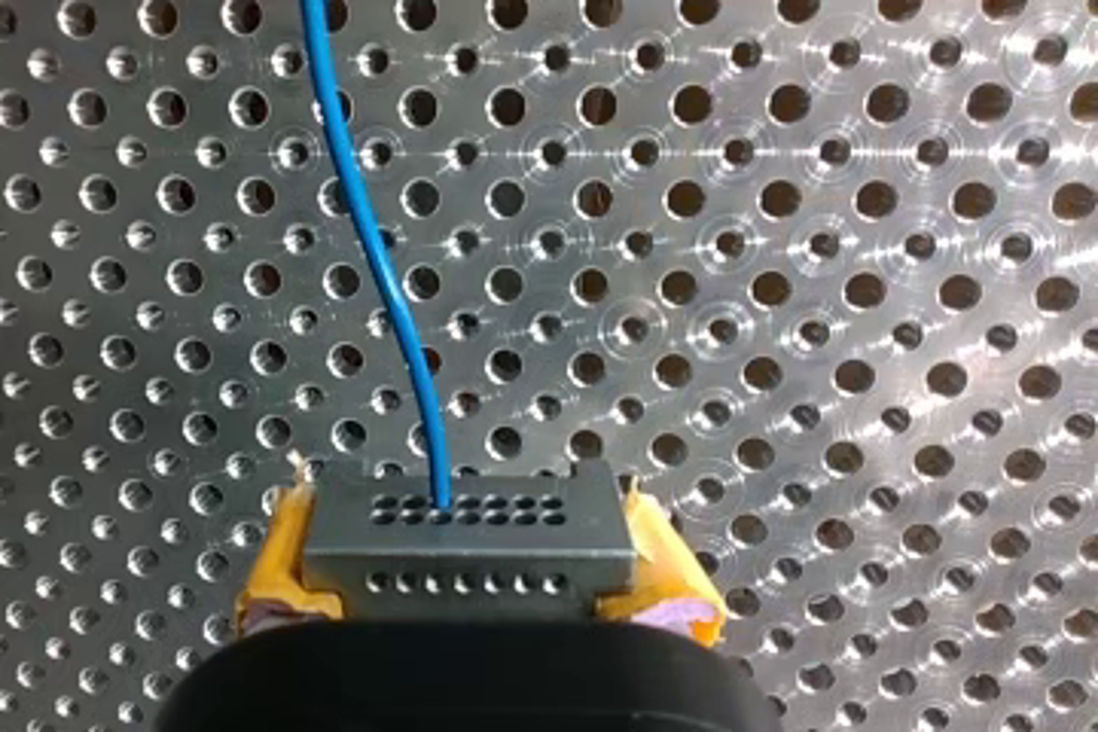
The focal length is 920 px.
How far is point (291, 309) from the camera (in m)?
0.23
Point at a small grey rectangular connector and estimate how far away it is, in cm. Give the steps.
Position in the image: (516, 556)
Edge pixels: (309, 541), (629, 541)
Size in the image = 629 - 309 = 320 px
Real size ≈ 4.0 cm
Distance = focal length · real size / size in the image = 920 · 4.0 / 320 = 11.5 cm
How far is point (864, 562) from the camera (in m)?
0.23
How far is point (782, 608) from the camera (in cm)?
23.3
